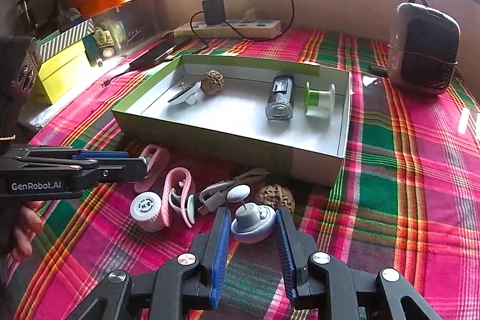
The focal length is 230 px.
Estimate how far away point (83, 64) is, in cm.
42.2
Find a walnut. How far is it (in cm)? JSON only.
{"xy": [273, 195], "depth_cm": 15.1}
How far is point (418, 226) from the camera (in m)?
0.14
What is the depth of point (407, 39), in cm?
22.6
